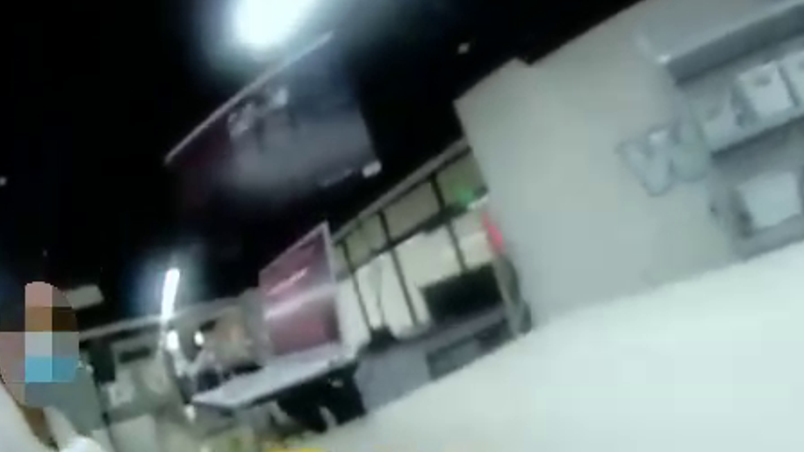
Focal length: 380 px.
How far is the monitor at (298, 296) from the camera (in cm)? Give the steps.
True size ~ 22.6 cm
Endpoints: (292, 245), (305, 350)
Size in the image = sqrt((305 - 292)**2 + (350 - 245)**2) = 106 px
Depth = focal length * true size / size in the image = 380 * 22.6 / 106 = 81.0 cm
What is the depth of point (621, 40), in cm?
210.6
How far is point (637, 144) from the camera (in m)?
2.254
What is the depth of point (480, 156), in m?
3.002
